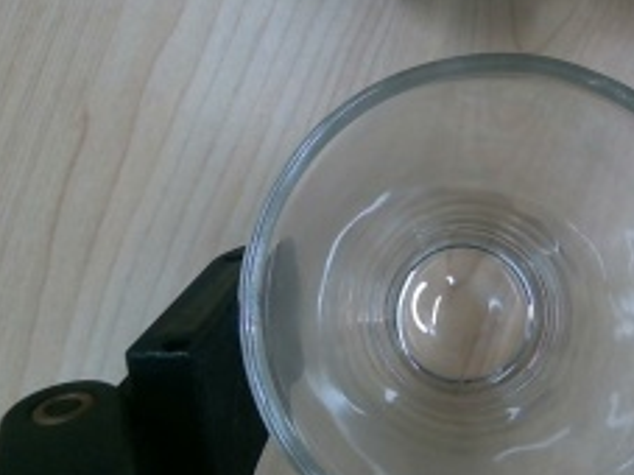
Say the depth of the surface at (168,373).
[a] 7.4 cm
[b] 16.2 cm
[a] 7.4 cm
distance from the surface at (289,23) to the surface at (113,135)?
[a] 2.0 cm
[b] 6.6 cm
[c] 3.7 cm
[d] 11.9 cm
[b] 6.6 cm
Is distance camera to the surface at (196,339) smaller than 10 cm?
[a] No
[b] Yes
[b] Yes
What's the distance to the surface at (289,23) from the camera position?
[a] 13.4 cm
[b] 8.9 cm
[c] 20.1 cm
[c] 20.1 cm
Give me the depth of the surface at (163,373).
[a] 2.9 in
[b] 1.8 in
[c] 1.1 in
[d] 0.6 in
[a] 2.9 in
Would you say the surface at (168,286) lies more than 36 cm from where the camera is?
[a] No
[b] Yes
[a] No
